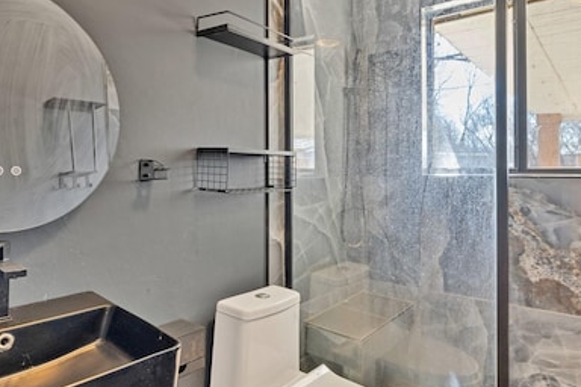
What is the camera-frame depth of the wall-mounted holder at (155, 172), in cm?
150.4
